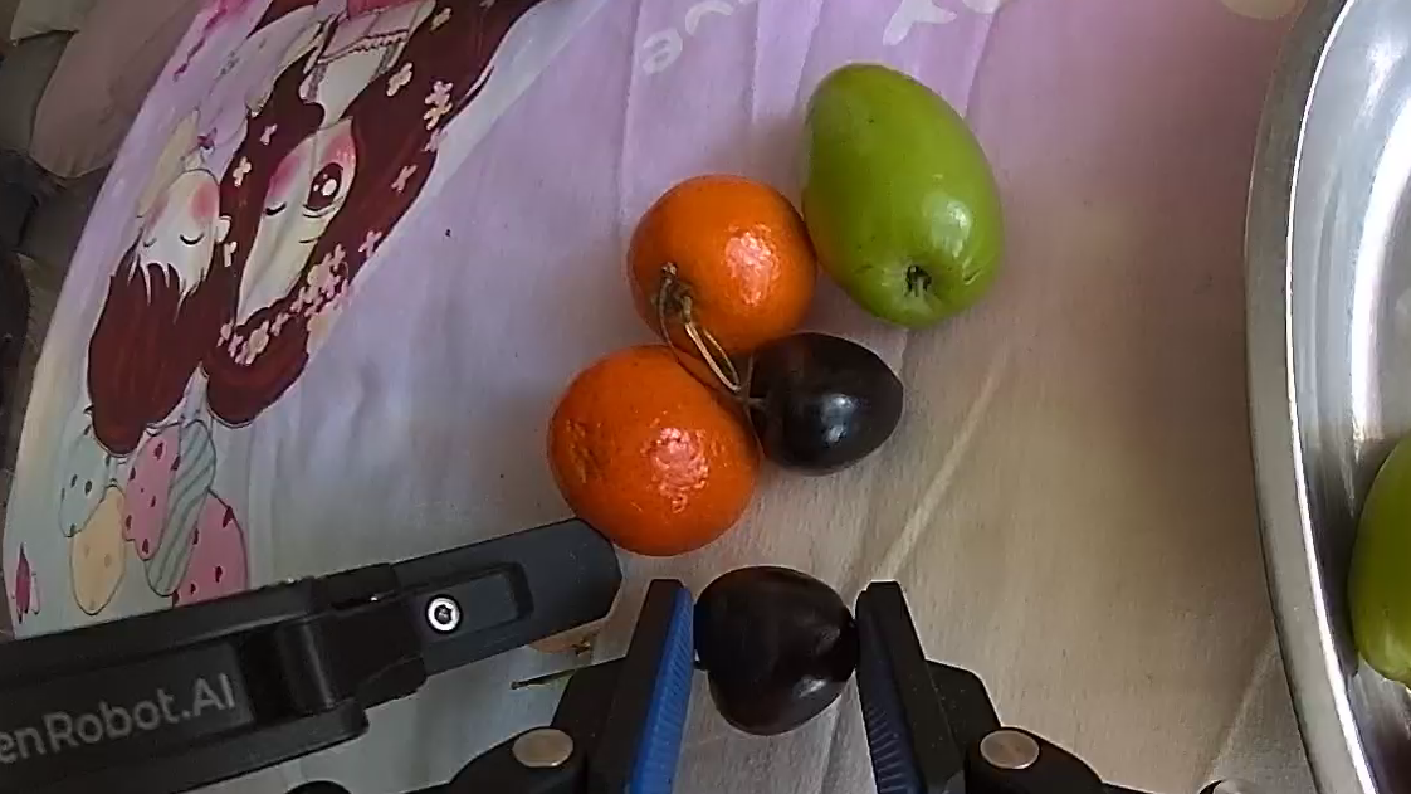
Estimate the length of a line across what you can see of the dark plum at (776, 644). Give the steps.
Actual size ≈ 2.8 cm
Edges: (743, 568), (810, 720)
Apparent size = √((810 − 743)² + (720 − 568)²) = 166 px
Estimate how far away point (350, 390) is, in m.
0.213
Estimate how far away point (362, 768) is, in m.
0.172
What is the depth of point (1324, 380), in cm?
10.0
